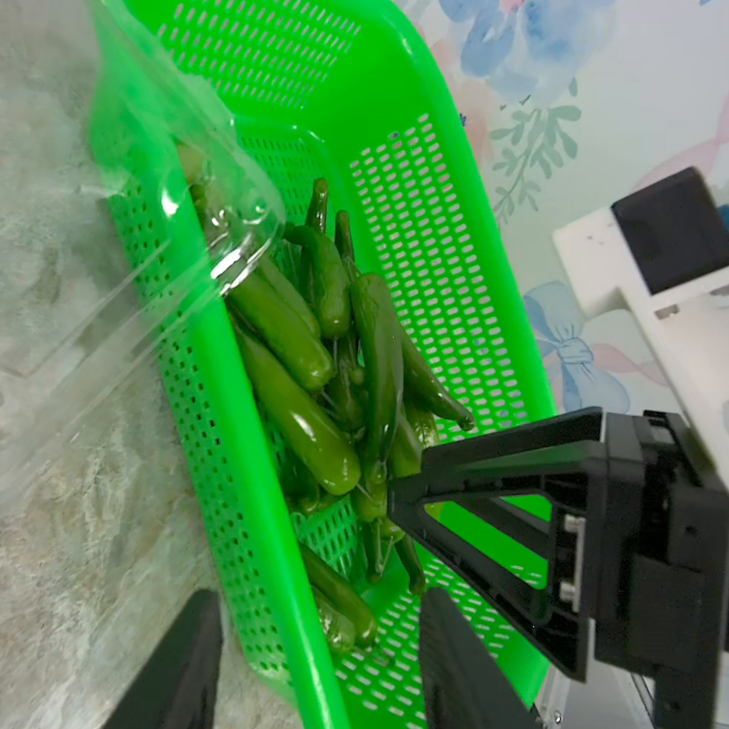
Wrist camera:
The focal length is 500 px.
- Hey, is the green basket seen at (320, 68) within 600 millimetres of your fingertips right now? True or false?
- true
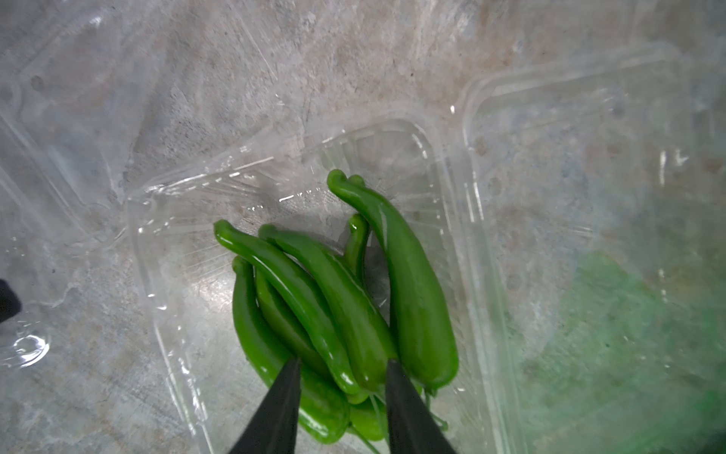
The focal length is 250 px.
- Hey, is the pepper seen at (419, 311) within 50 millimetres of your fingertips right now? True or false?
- true
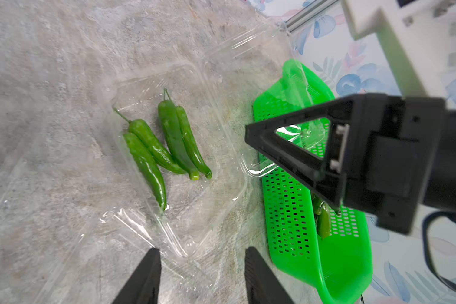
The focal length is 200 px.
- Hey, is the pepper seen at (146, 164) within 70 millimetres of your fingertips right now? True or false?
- false
